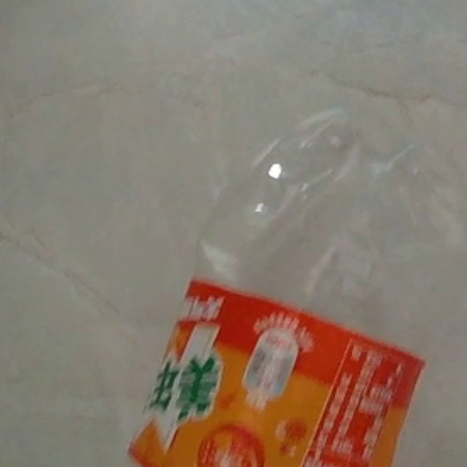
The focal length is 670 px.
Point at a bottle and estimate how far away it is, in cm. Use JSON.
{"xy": [324, 286], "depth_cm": 19.2}
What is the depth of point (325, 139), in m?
0.20
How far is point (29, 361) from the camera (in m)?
0.19
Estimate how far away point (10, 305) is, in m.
0.19
